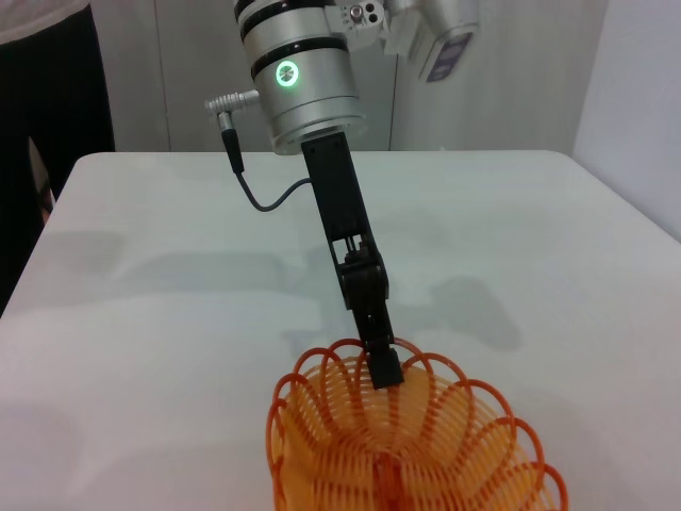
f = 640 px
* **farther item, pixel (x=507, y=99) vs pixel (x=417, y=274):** pixel (x=507, y=99)
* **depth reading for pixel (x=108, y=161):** 62.3 cm
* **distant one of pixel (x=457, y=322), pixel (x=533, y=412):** pixel (x=457, y=322)
